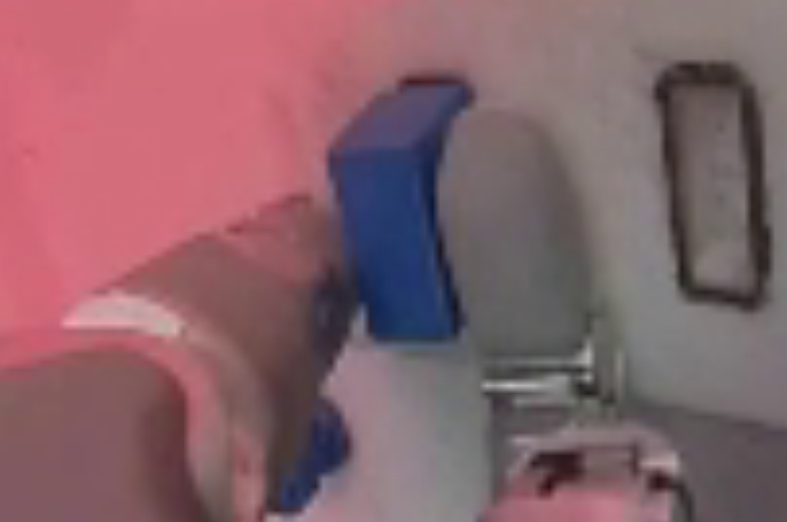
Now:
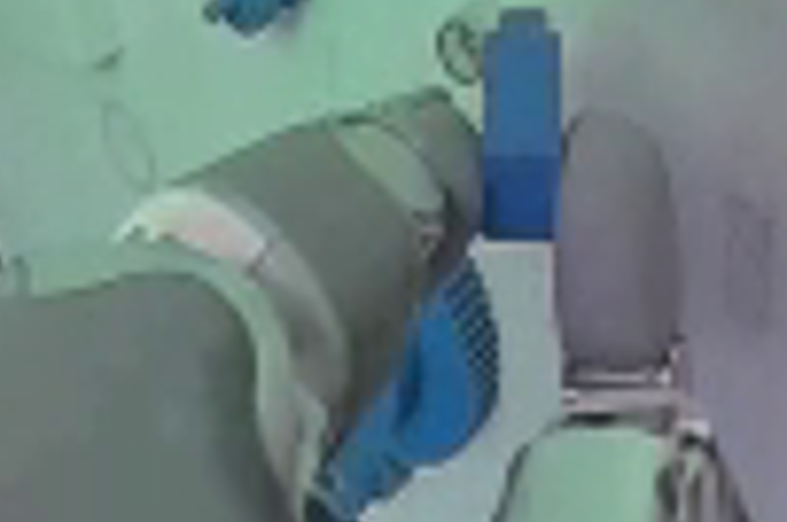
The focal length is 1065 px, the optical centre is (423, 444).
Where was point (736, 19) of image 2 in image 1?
out of view
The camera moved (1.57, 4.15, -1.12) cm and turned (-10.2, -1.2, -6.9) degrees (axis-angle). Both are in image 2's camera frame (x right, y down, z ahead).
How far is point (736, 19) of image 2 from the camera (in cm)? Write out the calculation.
Same point in image 1: out of view, so can't triangulate
Depth by eye ≈ 14.9 cm
